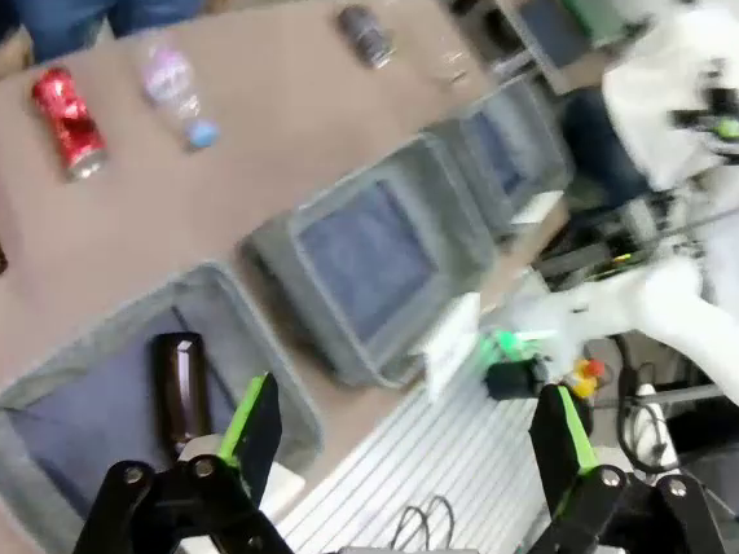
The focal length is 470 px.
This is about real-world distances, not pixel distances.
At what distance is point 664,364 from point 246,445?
10.844ft

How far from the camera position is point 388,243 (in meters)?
0.656

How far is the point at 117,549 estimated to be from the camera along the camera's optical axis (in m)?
0.072

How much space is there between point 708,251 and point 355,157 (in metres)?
1.706

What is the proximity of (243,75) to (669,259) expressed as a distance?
802 millimetres

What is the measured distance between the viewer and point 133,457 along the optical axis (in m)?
0.404

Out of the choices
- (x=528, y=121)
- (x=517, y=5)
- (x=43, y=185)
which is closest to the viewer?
(x=43, y=185)

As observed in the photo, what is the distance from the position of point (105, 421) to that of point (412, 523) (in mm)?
546

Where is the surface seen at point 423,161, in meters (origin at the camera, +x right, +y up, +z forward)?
(0.075, 0.160, 0.634)

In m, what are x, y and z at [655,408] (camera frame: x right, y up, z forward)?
(0.785, -0.361, 1.090)

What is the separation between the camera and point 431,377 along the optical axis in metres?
0.565

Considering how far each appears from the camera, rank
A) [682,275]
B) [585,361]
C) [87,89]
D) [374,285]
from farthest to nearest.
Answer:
[585,361]
[682,275]
[374,285]
[87,89]

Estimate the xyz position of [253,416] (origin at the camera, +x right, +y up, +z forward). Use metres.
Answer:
(-0.032, -0.038, 0.122)

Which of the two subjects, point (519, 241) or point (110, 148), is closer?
point (110, 148)

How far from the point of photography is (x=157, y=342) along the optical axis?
0.420m

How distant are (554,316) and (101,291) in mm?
811

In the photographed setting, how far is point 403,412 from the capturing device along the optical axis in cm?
77.8

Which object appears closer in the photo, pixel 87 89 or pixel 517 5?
pixel 87 89

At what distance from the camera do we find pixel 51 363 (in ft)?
1.019

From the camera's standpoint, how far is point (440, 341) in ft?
1.841

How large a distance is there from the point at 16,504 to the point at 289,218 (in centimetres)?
37.2

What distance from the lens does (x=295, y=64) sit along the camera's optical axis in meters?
0.648

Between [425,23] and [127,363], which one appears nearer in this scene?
[127,363]
